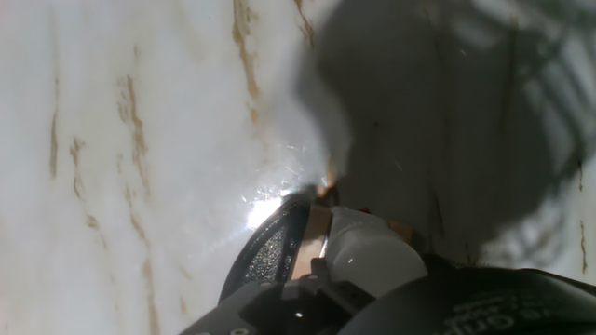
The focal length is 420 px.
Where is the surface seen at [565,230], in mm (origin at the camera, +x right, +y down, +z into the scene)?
(187, 44, 302)

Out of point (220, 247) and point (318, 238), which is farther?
point (220, 247)

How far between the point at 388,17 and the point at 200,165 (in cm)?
17.1

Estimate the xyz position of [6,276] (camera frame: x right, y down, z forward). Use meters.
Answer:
(-0.218, 0.079, 0.308)

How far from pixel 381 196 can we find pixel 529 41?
15.1 centimetres

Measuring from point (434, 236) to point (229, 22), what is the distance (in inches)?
8.37

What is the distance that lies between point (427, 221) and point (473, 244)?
0.04m

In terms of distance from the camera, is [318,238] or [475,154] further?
[475,154]

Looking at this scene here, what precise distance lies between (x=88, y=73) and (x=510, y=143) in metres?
0.31

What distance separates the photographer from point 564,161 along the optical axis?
30.1cm

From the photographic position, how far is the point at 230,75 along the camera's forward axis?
30.3 centimetres

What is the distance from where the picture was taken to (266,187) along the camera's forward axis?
30.4 centimetres

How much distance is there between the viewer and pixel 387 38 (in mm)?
300

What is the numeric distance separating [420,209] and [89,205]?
0.24 meters

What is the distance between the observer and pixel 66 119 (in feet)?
1.00

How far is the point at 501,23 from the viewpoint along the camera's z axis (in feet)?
0.98

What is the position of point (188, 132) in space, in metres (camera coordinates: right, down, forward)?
(-0.083, -0.027, 0.304)

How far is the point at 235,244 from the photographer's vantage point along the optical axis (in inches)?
12.03

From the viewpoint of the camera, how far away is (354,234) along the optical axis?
0.20 metres

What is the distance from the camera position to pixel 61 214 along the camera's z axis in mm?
307

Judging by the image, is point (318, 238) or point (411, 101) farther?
point (411, 101)
